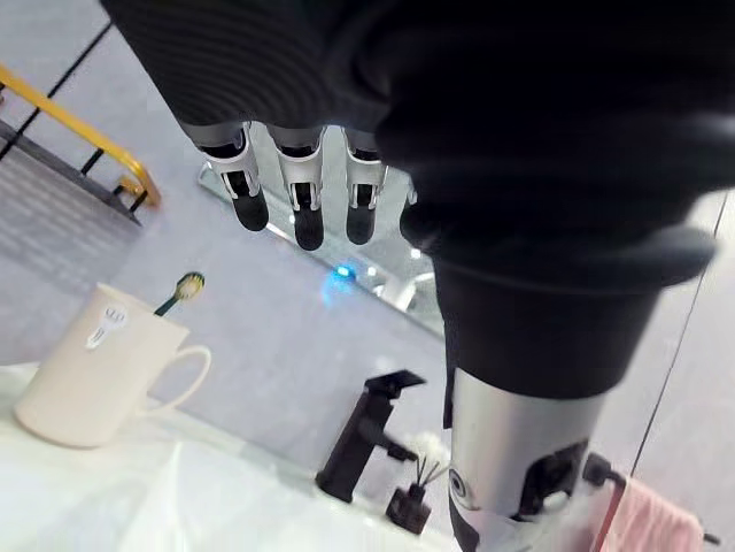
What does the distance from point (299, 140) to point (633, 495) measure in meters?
0.891

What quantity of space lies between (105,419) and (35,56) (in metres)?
0.525

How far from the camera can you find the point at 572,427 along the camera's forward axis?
8.6cm

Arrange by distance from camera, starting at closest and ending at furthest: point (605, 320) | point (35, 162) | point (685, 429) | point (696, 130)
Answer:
point (696, 130)
point (605, 320)
point (35, 162)
point (685, 429)

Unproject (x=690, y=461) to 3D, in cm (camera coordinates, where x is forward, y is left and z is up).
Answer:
(72.9, -66.3, -36.8)

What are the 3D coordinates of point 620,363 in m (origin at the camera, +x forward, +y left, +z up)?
(0.077, -0.054, -0.017)

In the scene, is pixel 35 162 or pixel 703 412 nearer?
pixel 35 162

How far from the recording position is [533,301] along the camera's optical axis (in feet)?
0.212

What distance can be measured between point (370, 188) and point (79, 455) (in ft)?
0.895

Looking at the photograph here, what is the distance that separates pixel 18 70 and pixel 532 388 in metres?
0.700

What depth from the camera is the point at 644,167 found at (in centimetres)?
4.4

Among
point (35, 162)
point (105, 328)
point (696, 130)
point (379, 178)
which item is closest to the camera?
point (696, 130)

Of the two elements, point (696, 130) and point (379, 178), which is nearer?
point (696, 130)

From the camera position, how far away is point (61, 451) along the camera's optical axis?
0.234 metres

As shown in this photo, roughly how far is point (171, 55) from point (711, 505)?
1.121 meters

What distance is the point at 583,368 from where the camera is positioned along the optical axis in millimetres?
74

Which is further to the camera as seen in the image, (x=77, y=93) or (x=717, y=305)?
(x=717, y=305)

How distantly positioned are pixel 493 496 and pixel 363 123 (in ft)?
0.360

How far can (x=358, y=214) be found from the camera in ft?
0.575

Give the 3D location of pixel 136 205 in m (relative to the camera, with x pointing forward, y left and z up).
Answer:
(0.471, 0.327, 0.111)

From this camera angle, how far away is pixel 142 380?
0.847ft

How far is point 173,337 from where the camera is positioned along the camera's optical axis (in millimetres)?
268

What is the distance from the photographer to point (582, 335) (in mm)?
68
